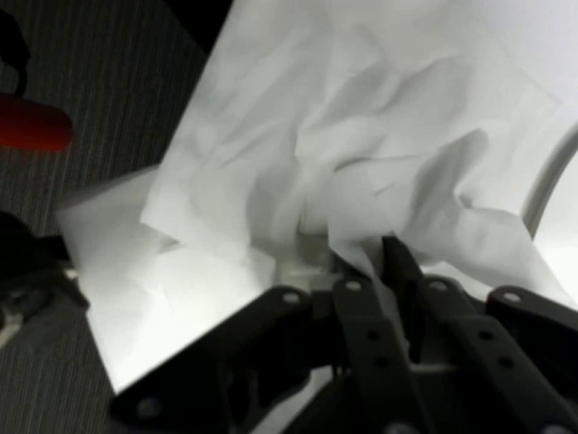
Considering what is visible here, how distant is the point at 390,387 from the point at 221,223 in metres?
0.105

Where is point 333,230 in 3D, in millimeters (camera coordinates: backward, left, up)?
(-164, -16, -5)

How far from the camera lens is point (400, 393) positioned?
7.8 centimetres

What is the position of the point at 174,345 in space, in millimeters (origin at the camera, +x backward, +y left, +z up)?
(-177, 46, -52)

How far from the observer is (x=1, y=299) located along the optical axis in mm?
109

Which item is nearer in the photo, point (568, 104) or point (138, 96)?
point (568, 104)

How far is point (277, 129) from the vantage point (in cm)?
16.6

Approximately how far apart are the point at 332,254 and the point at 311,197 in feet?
0.077

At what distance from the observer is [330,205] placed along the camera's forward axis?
0.166m

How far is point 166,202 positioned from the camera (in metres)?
0.168

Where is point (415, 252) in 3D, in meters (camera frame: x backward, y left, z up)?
(-0.161, -0.046, -0.013)

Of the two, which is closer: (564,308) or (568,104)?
(564,308)

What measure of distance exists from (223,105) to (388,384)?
0.120 m

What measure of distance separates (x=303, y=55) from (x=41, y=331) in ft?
0.413

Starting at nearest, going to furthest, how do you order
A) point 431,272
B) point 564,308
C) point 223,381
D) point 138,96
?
point 223,381, point 564,308, point 431,272, point 138,96

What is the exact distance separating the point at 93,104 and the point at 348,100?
832 mm

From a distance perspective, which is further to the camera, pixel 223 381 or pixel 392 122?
pixel 392 122

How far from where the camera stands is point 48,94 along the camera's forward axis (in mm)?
878

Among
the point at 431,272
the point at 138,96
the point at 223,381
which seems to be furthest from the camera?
the point at 138,96

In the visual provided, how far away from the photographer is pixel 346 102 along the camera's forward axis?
0.542ft

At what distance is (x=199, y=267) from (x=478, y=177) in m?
0.113

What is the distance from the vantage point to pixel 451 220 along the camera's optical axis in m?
0.160

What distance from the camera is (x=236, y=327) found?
0.107 metres
